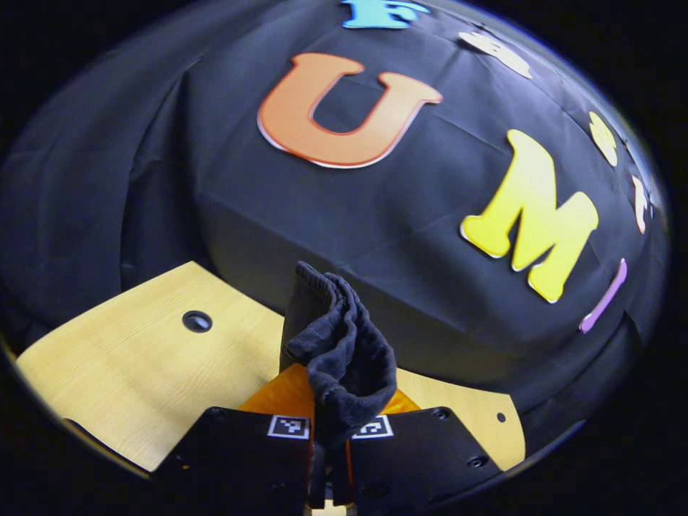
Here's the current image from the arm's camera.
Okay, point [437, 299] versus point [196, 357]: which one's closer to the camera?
point [196, 357]

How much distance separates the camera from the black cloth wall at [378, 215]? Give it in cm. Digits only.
37.0

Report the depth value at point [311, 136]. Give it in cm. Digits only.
34.4

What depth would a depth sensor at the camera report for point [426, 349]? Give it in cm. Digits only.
45.5

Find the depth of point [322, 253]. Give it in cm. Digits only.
38.8

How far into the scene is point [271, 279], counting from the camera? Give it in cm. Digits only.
42.9

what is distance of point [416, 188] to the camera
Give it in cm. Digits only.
34.8

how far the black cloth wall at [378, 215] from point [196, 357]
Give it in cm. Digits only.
39.5

